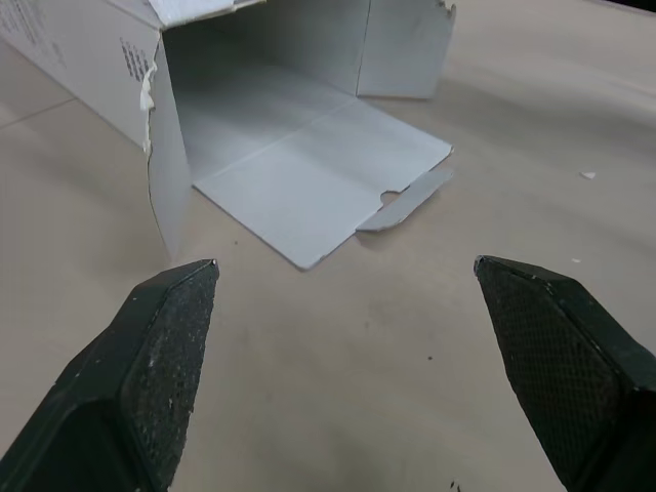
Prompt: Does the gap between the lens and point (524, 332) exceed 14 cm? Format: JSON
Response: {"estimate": false}

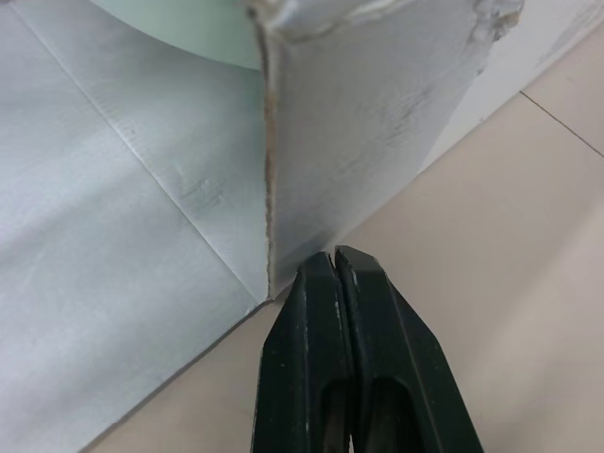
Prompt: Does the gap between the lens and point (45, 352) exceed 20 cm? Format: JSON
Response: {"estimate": false}

